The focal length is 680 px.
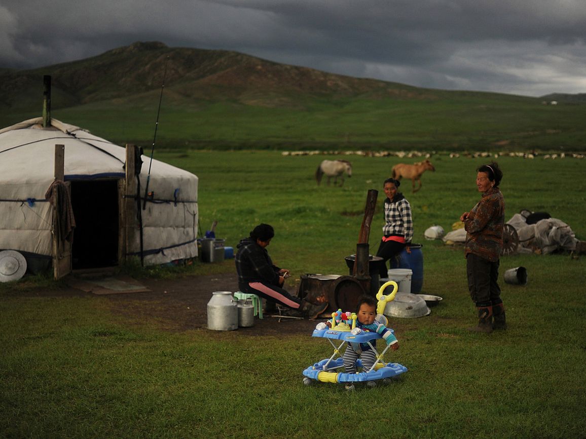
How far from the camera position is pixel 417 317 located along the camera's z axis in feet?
24.5

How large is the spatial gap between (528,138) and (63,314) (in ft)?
216

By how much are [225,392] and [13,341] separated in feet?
8.47

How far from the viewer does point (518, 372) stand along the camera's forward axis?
17.4 feet

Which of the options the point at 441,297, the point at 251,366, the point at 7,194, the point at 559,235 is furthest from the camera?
the point at 559,235

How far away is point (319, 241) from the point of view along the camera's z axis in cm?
1385

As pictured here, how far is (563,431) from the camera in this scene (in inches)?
163

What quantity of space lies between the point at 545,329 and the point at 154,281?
18.6 ft

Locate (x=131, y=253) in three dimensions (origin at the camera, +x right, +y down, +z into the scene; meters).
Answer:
(-2.48, 0.52, 10.42)

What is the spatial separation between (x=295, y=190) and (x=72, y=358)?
18.6 m

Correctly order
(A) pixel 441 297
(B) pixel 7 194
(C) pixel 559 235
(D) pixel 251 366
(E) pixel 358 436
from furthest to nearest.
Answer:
1. (C) pixel 559 235
2. (B) pixel 7 194
3. (A) pixel 441 297
4. (D) pixel 251 366
5. (E) pixel 358 436

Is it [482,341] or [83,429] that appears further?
[482,341]

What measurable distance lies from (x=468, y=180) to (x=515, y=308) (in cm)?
1911

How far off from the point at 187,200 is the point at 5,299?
3.93 metres

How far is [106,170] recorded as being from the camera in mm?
10174

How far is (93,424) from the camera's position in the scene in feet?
14.1

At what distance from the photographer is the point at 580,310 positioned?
24.6 ft

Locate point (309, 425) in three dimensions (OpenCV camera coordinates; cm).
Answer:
(10, 130, 428)

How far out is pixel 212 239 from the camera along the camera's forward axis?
11.8 meters

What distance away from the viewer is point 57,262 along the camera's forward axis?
9387 mm

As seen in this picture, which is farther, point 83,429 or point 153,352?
point 153,352

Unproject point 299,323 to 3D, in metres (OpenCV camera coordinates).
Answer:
(0.07, 1.13, 7.38)
